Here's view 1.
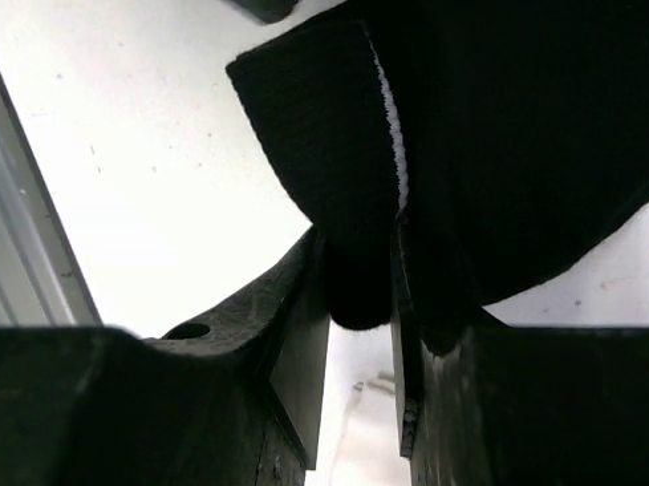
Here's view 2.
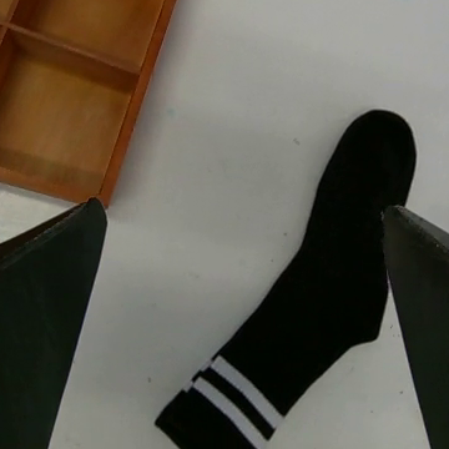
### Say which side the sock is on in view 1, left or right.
right

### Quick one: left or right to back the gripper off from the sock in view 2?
left

